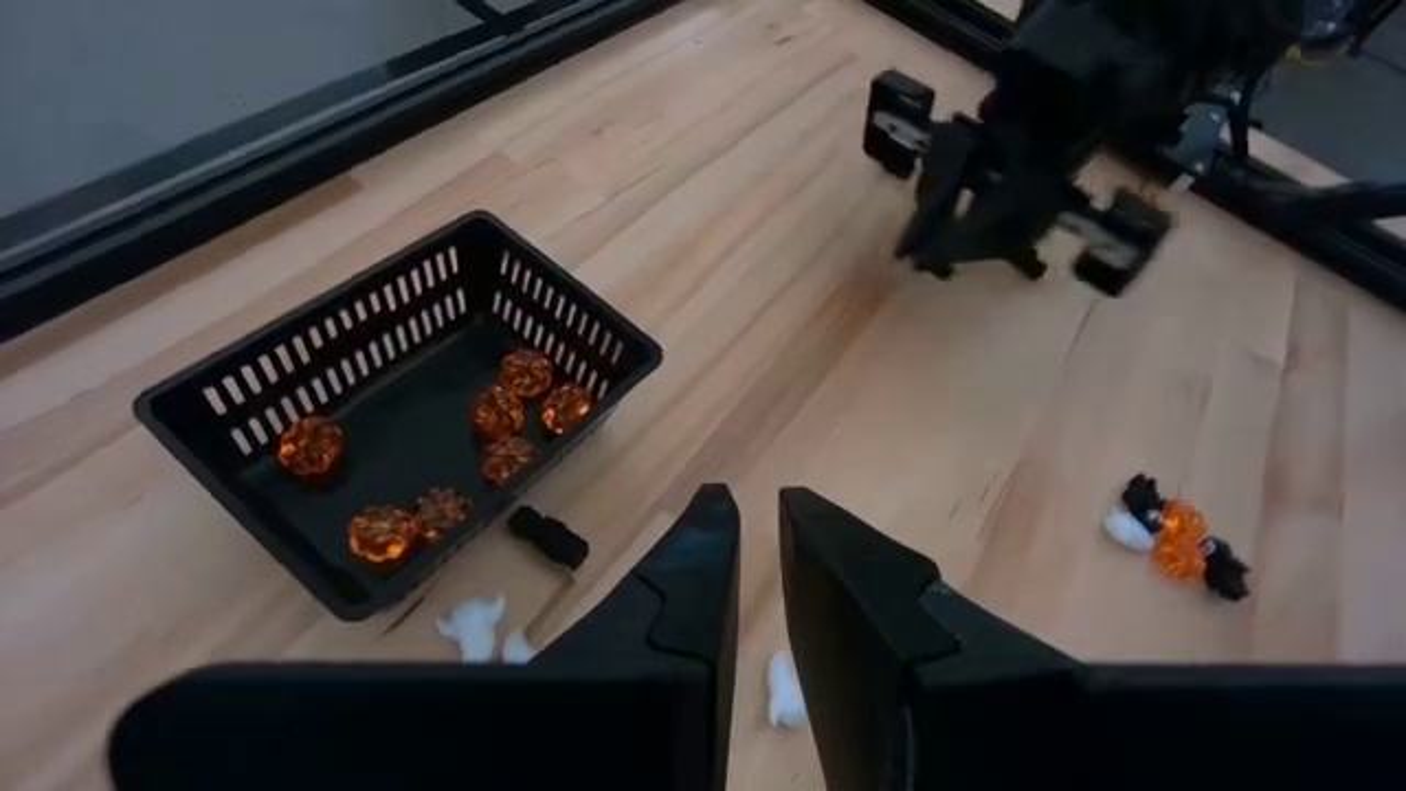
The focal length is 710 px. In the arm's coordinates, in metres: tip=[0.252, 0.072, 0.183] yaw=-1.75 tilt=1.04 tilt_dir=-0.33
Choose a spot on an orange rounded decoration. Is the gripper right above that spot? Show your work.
Orange rounded decoration: pixel (523, 374)
Spot straight below the gripper: (604, 775)
Error right in the image ≈ -0.055 m
Error up in the image ≈ 0.162 m
Image right, in the arm's axes = (cos(yaw), sin(yaw)) = (cos(-1.75), sin(-1.75)) = (-0.178, -0.984)
Image up, in the arm's axes = (-sin(yaw), cos(yaw)) = (0.984, -0.178)
Move = error right × image right + error up × image up = -0.055 × (-0.178, -0.984) + 0.162 × (0.984, -0.178) = (0.169, 0.025) m
Goal = tip + move = (0.252, 0.072) + (0.169, 0.025) = (0.421, 0.097) m
Distance to move = √(0.169² + 0.025²) = 0.171 m
Lined up (within 0.02 m)? 0.171 ≥ 0.02, so no
